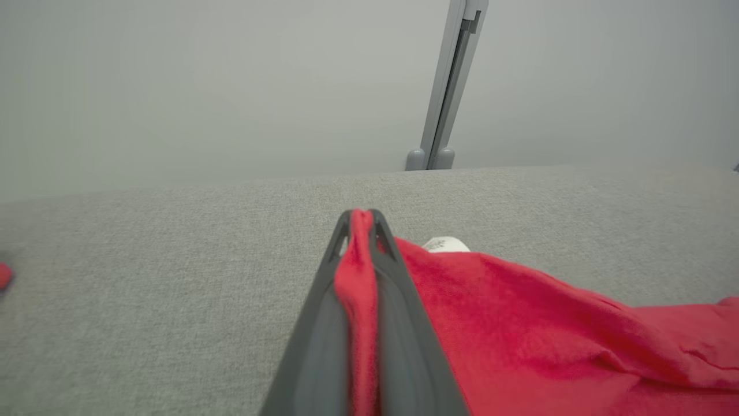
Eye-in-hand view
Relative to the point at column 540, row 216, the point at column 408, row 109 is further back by 29.8 cm.
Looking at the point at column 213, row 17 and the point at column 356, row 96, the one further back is the point at column 356, row 96.
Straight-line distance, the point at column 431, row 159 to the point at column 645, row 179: 37.8 cm.
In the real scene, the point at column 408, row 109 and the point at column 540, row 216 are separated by 36.6 cm, point to point.
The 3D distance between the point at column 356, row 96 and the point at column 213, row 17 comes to 25.1 cm.
